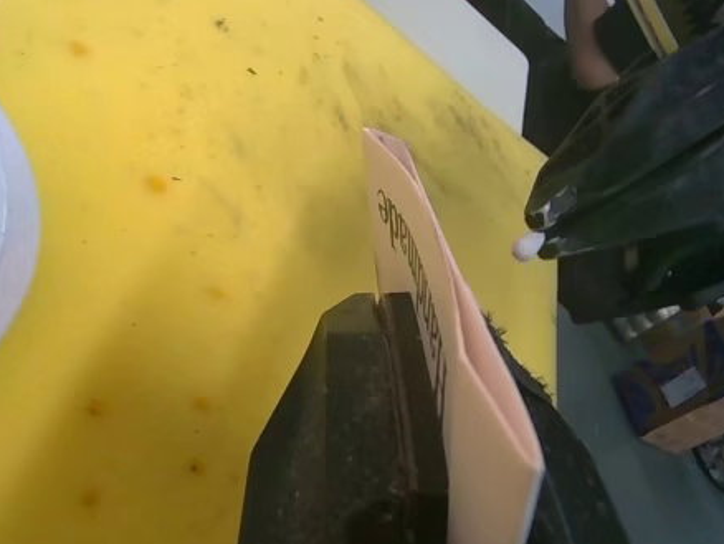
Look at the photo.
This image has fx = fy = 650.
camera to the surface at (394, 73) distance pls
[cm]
Approx. 30.5 centimeters
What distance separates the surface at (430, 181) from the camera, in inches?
Approx. 10.5 inches
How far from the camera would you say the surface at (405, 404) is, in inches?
Approx. 2.6 inches
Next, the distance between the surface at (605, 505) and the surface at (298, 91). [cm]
Approx. 20.5 centimeters
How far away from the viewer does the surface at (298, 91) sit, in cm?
Approx. 24.0 centimeters
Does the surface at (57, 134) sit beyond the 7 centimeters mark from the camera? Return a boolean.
True
